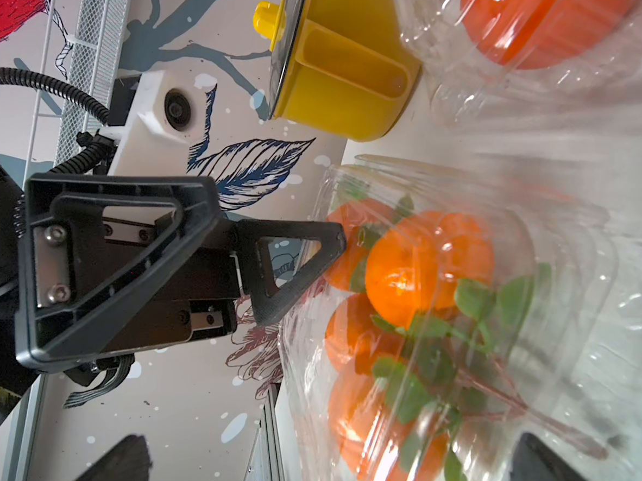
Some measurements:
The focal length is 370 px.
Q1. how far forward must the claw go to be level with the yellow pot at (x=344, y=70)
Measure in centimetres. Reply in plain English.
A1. 25.3cm forward.

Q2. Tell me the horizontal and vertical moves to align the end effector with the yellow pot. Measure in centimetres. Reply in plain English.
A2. Shift 1.0cm right and 7.3cm up.

